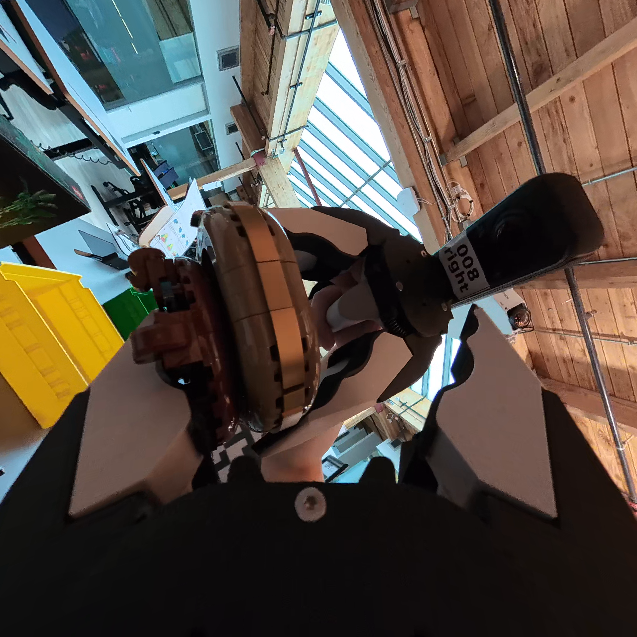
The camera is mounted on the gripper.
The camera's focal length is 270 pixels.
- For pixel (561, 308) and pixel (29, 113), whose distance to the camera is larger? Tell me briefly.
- Pixel (29, 113).
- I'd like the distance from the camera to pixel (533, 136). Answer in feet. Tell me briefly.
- Pixel (533, 136) sits about 5.2 feet away.
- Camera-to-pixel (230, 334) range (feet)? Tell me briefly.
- Close to 0.3 feet.
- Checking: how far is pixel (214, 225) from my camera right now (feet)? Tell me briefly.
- Somewhere near 0.3 feet.
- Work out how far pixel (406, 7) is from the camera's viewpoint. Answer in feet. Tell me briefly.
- Pixel (406, 7) sits about 7.2 feet away.
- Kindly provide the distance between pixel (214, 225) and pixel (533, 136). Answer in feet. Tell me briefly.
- They're about 7.3 feet apart.
